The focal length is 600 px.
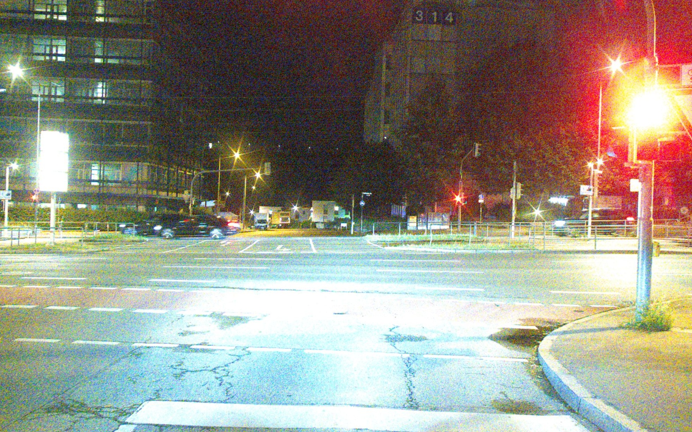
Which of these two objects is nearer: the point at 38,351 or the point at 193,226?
the point at 38,351

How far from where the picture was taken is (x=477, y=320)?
9.32 metres

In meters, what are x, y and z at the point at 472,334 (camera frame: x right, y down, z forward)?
(1.74, 1.55, 8.25)

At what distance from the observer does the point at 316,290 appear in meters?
12.4

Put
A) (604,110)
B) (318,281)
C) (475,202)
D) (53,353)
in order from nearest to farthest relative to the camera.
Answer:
(53,353) → (318,281) → (604,110) → (475,202)

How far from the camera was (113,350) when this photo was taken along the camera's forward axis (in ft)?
22.0

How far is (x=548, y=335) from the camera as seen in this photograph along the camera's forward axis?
27.0 ft

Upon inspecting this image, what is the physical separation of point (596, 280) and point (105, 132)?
176 feet

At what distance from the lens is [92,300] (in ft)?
34.2

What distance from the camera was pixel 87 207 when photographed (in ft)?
219

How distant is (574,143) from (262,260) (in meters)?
38.6

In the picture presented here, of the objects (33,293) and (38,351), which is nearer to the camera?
(38,351)

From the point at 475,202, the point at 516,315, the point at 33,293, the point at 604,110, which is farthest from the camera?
the point at 475,202

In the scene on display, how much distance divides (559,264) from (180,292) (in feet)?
39.9

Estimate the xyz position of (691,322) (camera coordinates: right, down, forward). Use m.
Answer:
(5.13, 1.50, 8.94)

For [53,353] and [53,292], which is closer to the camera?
[53,353]

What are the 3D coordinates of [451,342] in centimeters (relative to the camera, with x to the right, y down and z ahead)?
(135, 154, 769)

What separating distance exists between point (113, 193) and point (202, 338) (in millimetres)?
55791

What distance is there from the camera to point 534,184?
54633 millimetres

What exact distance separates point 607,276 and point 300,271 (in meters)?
8.21

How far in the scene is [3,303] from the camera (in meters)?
9.92

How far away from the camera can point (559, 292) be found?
511 inches

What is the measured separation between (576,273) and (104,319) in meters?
12.7
